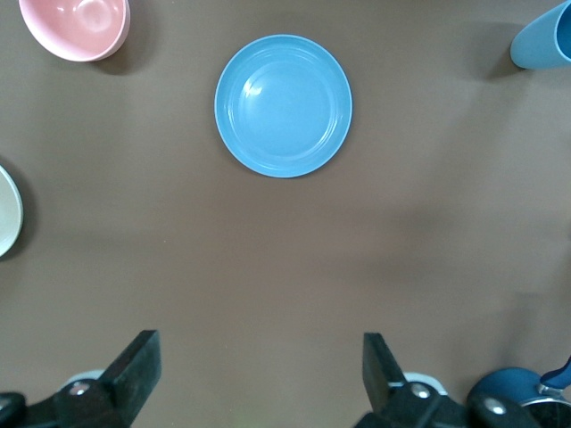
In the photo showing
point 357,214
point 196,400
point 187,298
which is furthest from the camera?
point 196,400

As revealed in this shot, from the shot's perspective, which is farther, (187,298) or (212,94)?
(187,298)

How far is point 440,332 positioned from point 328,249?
0.26 metres

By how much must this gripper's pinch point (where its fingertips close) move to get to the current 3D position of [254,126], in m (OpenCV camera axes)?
(-0.039, -0.195, 0.360)

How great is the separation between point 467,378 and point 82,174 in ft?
2.50

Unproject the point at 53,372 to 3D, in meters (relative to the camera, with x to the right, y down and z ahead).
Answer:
(-0.435, 0.292, 0.636)

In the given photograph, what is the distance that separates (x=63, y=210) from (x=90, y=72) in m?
0.23

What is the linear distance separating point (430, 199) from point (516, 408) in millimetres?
496

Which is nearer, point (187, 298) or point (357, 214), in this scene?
point (357, 214)

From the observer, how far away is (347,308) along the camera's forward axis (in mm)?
601

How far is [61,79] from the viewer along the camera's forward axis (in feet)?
1.69

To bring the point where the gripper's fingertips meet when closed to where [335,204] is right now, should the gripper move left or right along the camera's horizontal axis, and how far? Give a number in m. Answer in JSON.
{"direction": "right", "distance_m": 0.087}

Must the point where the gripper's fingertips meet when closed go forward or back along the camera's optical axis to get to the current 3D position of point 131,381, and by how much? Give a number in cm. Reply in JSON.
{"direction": "back", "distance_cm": 4.3}

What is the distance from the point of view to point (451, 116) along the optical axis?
0.52 m

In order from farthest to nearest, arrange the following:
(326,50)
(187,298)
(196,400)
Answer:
(196,400) > (187,298) > (326,50)

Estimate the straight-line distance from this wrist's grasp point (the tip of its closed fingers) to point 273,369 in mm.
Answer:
518

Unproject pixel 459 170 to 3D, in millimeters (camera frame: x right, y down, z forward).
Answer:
(271, -71, 543)

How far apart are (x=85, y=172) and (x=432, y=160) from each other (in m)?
0.55

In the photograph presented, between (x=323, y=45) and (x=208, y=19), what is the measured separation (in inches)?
6.71

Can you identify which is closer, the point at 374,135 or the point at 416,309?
the point at 374,135

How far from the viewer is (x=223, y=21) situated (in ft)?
1.62

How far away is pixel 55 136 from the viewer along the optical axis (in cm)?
53.4

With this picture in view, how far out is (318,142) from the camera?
1.734 ft

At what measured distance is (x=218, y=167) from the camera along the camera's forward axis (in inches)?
21.42

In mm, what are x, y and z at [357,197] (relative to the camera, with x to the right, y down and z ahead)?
(111, -29, 554)

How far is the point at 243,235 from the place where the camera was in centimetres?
57.0

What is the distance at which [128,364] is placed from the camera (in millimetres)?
121
